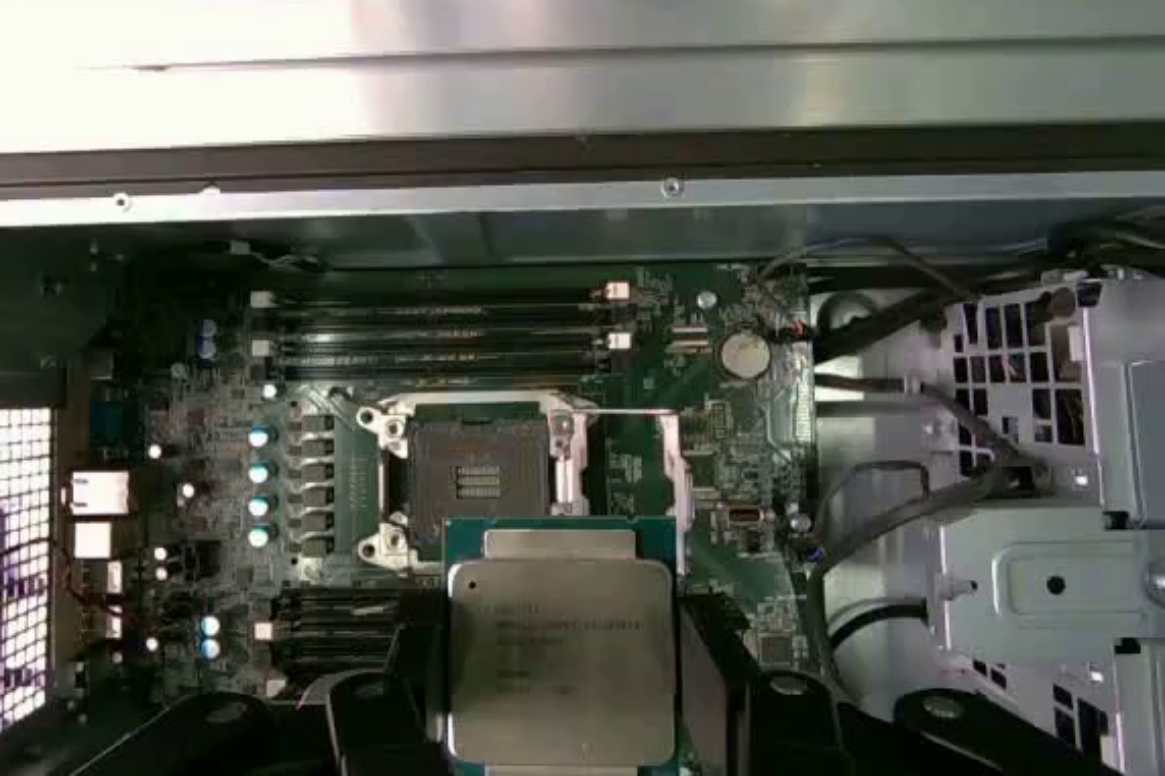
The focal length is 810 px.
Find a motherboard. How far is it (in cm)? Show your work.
Pixel: (320, 416)
Edge pixels: (135, 490), (813, 454)
Size in pixels = √((813 - 135)² + (490 - 454)²) = 679 px
Real size ≈ 28.3 cm
Depth = focal length × real size / size in pixels = 810 × 28.3 / 679 = 33.8 cm
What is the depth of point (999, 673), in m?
0.317
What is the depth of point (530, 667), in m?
0.152
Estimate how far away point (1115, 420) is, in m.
0.259
